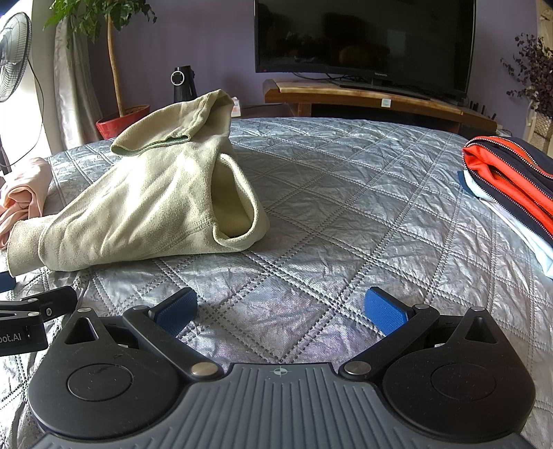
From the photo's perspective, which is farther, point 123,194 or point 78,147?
point 78,147

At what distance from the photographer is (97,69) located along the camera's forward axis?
80.9 centimetres

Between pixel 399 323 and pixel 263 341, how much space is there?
0.214ft

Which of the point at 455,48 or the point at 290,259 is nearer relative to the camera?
the point at 290,259

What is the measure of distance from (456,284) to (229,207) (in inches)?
6.13

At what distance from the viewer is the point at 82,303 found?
0.127 metres

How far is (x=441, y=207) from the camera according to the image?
212 millimetres

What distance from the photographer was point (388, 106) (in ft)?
2.563

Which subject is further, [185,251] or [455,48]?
[455,48]

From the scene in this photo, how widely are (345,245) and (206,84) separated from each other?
3.840 ft

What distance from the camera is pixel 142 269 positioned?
0.500 ft

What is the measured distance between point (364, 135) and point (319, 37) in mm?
672

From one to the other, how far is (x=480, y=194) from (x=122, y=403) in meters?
0.316

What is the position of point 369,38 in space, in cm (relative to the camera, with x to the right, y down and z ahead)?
(32.6, -73.9, 73.2)

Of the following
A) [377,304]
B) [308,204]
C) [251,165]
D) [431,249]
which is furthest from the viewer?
[251,165]

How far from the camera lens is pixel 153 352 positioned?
62mm

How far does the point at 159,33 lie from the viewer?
0.821m

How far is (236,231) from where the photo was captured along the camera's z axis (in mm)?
149

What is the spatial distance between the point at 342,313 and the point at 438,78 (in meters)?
1.187

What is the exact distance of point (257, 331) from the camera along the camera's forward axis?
124 mm

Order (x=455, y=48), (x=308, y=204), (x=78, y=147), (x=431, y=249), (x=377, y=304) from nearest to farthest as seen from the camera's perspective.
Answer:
(x=377, y=304) → (x=431, y=249) → (x=308, y=204) → (x=78, y=147) → (x=455, y=48)

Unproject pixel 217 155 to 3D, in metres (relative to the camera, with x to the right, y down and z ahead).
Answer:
(-0.042, -0.050, 0.158)

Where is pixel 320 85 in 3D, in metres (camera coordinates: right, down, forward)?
(0.133, -0.535, 0.815)
